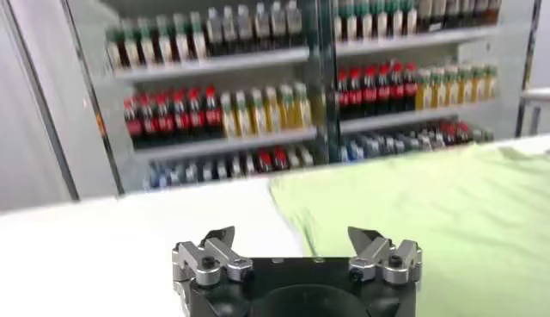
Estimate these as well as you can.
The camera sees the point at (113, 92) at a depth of 146.1 cm.
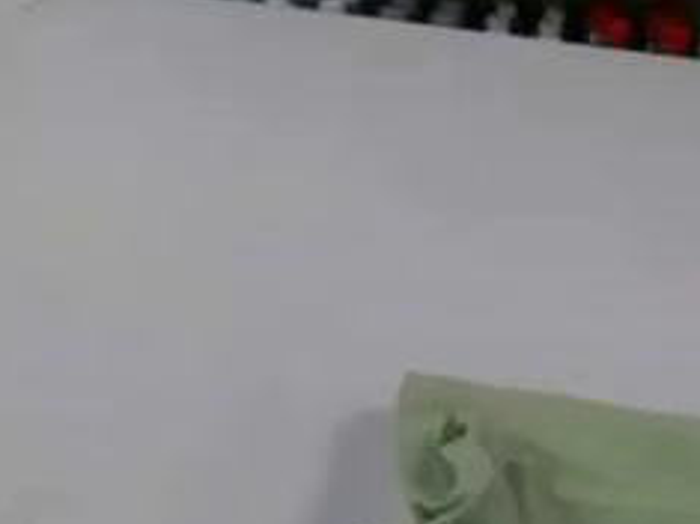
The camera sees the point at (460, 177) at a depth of 42.7 cm.
